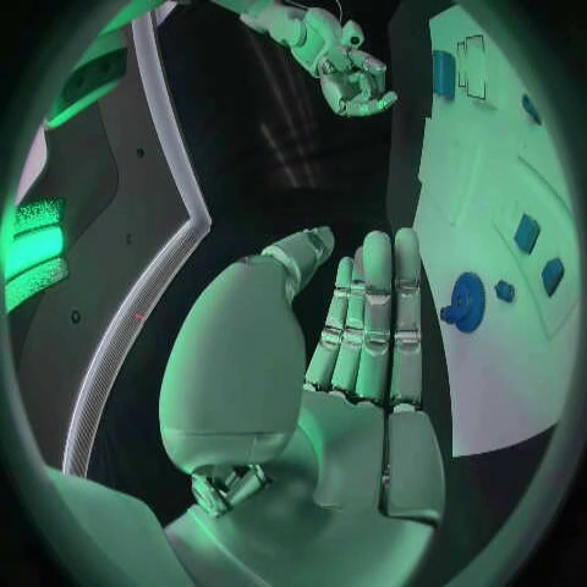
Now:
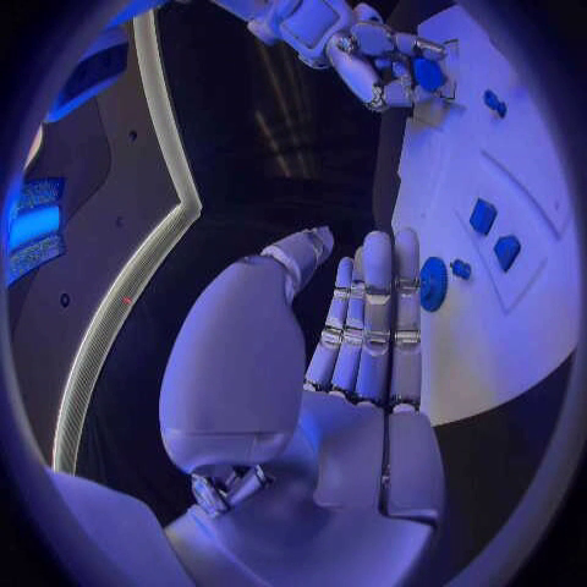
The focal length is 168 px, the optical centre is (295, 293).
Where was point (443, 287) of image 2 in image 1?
[481, 307]
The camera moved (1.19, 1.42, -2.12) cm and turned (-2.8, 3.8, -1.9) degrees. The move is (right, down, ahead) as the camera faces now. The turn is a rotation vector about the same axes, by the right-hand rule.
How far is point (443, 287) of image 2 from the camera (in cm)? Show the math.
Match in image 1: (481, 307)
Lens distortion: too large to triangulate
Estimated depth ≈ 11.8 cm
